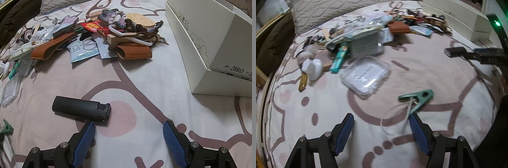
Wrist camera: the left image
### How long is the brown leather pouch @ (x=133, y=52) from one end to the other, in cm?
5.2 centimetres

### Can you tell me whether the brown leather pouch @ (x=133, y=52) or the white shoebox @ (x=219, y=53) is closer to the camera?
The white shoebox

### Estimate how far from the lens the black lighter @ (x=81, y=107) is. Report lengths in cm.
11.7 centimetres

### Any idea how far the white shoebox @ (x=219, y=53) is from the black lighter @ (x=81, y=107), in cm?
15.5 centimetres

